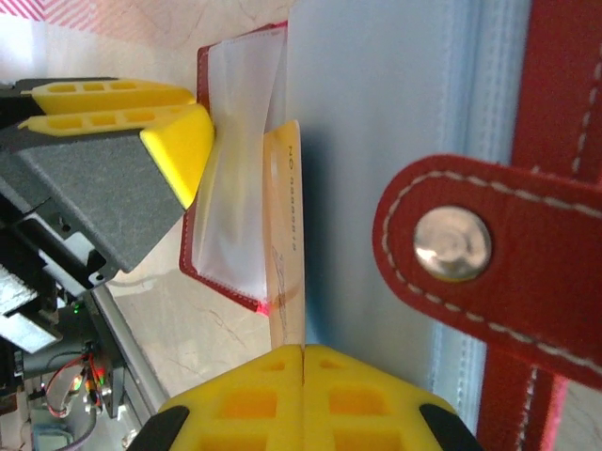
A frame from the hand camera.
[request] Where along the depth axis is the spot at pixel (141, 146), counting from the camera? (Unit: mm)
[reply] Its depth is about 124 mm.
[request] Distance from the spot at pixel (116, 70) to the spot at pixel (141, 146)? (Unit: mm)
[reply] About 188 mm, straight-line.
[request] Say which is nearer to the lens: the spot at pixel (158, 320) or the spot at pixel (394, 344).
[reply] It's the spot at pixel (394, 344).
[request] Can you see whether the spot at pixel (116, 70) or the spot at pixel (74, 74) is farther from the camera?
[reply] The spot at pixel (74, 74) sits farther back.
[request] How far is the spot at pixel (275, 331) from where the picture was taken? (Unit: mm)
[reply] The camera is 109 mm from the spot at pixel (275, 331).
